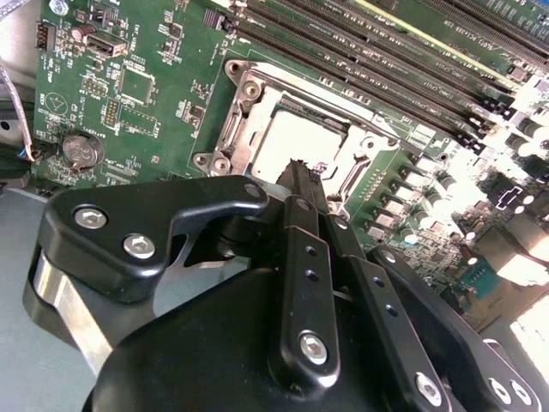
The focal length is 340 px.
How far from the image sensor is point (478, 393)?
80 mm

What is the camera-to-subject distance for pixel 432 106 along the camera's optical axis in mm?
173

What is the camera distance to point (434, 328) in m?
0.097

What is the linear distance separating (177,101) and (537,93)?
0.619ft

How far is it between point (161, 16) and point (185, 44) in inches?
0.62

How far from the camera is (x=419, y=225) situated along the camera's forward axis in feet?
0.710

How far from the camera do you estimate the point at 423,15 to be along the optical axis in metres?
0.156

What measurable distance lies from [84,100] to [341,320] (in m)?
0.180

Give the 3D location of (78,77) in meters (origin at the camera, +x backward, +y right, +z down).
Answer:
(-0.179, -0.104, -0.067)

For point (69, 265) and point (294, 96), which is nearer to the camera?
point (69, 265)

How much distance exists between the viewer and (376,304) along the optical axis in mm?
84

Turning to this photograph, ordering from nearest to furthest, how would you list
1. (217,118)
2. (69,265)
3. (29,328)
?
(69,265), (29,328), (217,118)

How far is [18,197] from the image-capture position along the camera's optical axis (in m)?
0.206

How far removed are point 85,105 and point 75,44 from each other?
0.102ft

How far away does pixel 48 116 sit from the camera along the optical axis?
0.191 meters

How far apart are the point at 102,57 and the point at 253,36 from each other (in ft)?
0.261

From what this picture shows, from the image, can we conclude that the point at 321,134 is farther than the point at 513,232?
No

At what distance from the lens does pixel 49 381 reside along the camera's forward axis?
13.8 cm

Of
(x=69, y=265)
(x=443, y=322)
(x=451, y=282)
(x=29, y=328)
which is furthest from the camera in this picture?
(x=451, y=282)

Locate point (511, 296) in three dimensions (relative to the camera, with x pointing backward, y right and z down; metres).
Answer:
(-0.212, 0.151, 0.059)

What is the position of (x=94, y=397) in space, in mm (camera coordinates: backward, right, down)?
(-53, -28, 31)

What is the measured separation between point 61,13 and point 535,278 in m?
0.292

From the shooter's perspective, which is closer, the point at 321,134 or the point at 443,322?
the point at 443,322
